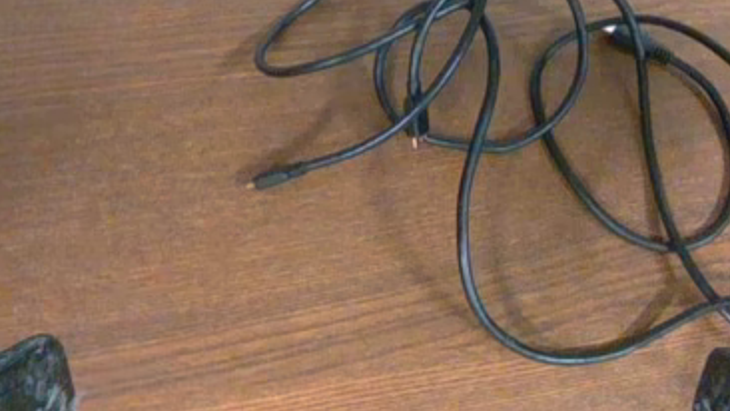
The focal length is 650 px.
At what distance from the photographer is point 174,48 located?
0.396m

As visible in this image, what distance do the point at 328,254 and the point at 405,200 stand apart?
0.171 feet

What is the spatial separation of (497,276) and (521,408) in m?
0.066

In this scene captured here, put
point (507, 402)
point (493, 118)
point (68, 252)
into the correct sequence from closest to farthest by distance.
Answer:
point (507, 402) < point (68, 252) < point (493, 118)

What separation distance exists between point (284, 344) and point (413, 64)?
165mm

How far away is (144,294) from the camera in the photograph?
34.6cm

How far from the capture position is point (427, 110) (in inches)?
14.97

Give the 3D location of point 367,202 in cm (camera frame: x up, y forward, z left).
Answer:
(0.2, 36.2, -0.2)

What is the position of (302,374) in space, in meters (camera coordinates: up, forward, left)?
(-0.083, 0.333, 0.031)

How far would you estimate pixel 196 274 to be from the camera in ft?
1.147

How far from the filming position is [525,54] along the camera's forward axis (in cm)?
39.3

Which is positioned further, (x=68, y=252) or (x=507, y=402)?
(x=68, y=252)

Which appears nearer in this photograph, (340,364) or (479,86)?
(340,364)

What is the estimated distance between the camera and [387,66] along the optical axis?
0.391m

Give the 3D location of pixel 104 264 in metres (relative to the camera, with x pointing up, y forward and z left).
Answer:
(-0.030, 0.352, 0.137)

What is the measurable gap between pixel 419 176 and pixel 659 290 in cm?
14.3

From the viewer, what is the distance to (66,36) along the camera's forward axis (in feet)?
1.308

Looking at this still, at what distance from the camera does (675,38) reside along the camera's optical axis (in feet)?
1.301

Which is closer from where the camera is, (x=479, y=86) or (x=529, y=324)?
(x=529, y=324)

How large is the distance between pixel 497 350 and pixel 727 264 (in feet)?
0.451

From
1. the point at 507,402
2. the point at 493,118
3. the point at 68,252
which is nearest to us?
the point at 507,402

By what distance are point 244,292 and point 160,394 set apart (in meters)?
0.062

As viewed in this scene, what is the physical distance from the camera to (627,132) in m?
0.375
